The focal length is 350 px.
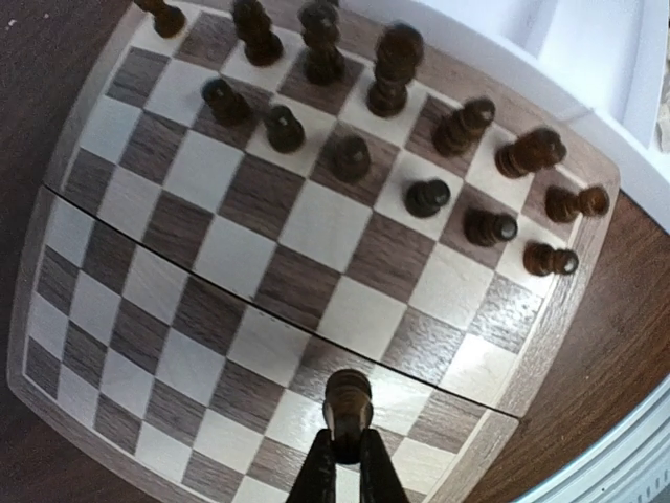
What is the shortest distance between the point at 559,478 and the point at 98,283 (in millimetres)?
309

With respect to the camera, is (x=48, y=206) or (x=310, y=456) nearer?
(x=310, y=456)

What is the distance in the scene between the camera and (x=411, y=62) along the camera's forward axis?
0.331 feet

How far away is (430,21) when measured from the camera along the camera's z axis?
0.436ft

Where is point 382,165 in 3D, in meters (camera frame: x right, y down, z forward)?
(0.016, -0.041, 0.145)

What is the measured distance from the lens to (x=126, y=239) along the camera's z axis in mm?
146

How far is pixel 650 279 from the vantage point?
0.573 ft

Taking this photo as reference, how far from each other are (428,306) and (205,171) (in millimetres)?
115

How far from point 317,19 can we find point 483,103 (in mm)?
62

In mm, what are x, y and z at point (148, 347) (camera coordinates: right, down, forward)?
(-96, 41, 150)

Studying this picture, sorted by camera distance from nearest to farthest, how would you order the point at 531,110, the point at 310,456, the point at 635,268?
the point at 310,456, the point at 531,110, the point at 635,268

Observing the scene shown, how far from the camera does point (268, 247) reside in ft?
0.482

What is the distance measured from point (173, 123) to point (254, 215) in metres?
0.062

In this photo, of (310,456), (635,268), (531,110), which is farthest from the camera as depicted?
(635,268)

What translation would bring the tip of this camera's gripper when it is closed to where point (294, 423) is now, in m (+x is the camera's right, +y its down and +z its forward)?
(-0.025, 0.023, 0.060)

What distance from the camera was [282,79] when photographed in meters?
0.143

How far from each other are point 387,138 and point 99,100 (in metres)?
0.151

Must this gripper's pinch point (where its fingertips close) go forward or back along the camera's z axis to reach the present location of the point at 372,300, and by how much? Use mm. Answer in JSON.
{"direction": "forward", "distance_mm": 56}

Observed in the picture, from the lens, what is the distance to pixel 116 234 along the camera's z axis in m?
0.146

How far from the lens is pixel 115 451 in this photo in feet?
0.510

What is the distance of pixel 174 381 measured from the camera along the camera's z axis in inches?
5.97

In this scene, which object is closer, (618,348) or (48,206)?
(48,206)

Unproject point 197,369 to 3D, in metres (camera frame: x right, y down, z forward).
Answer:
(-0.070, 0.050, 0.151)

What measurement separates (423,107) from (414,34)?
54 mm

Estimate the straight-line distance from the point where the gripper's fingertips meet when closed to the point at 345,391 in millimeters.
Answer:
17

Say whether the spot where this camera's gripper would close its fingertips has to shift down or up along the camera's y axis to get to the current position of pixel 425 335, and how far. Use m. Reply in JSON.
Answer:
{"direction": "up", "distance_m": 0.021}

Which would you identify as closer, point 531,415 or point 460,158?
point 460,158
